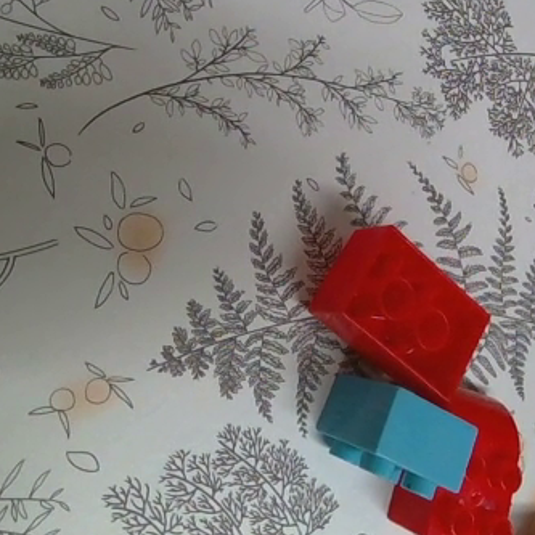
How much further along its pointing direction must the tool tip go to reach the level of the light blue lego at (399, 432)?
approximately 2.1 in
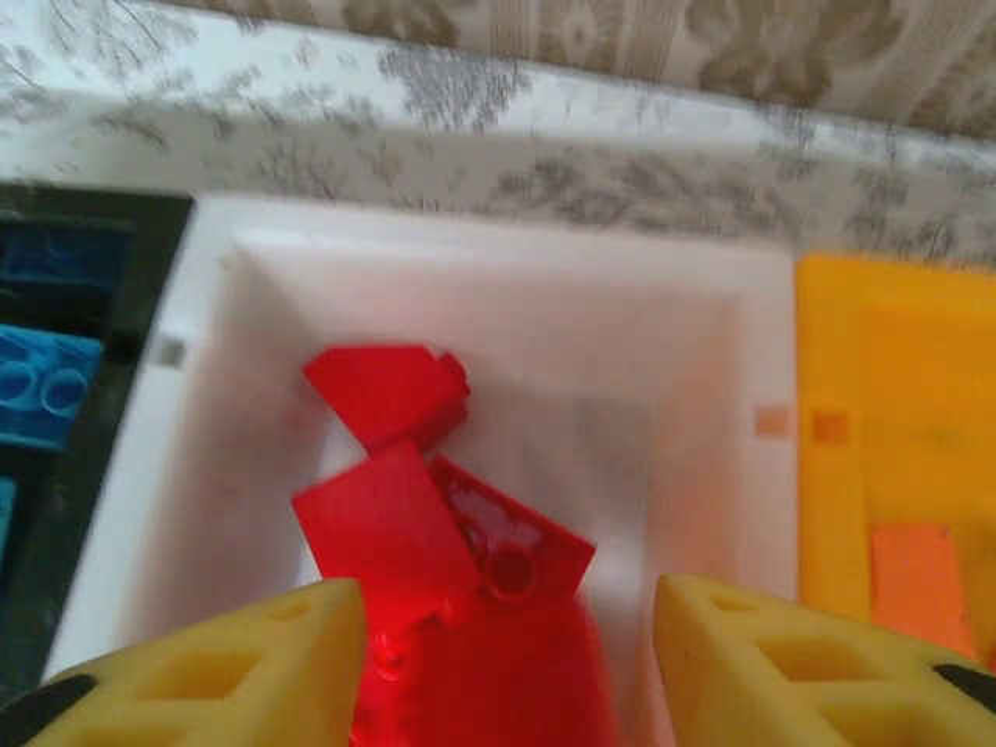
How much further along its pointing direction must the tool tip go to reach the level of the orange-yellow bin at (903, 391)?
approximately 2.6 in
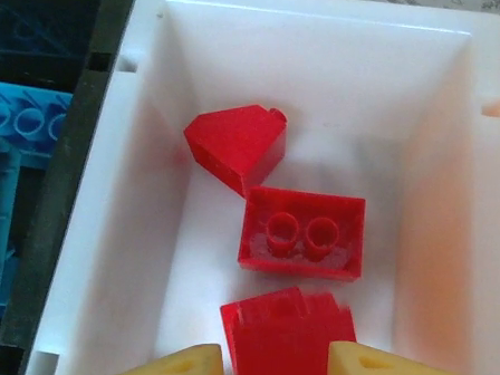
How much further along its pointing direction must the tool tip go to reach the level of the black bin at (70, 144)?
approximately 2.2 in
